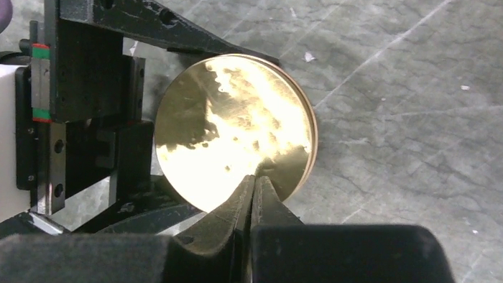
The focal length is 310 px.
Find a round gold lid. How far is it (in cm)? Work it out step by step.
Position in the image: (236, 121)
Opposite edges: (155, 142), (314, 119)
Span in pixels = sqrt((314 - 155)^2 + (142 - 119)^2) = 161 px
Physical span ≈ 8.2 cm
Depth = focal length * physical span / span in pixels = 310 * 8.2 / 161 = 15.8 cm
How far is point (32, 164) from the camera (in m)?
0.13
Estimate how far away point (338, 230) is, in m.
0.03
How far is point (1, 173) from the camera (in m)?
0.12
